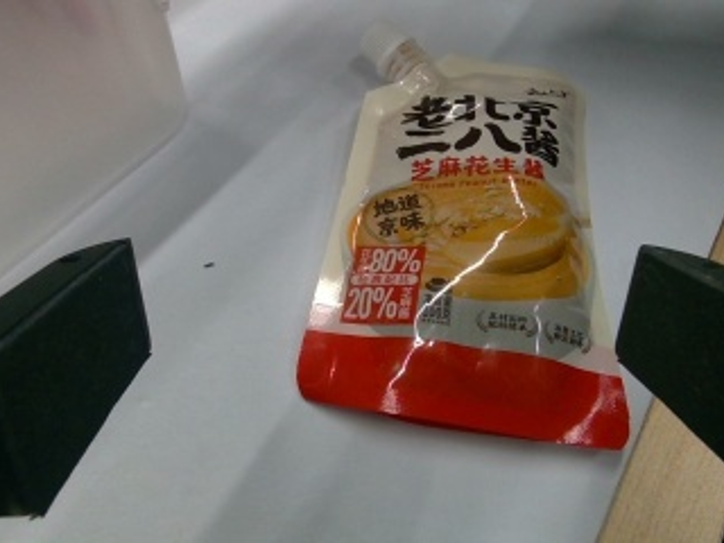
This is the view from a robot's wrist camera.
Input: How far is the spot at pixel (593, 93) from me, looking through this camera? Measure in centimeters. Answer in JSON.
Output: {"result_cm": 21.9}
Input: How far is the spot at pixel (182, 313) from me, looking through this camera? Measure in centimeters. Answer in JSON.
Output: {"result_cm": 16.2}
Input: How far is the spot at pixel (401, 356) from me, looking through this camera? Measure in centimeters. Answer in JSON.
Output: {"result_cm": 14.1}
